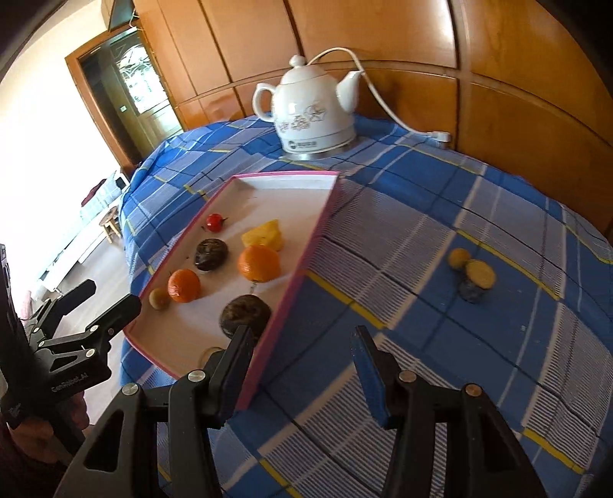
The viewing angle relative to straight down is 42°.
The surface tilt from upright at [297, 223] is 89°.
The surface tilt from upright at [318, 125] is 1°.
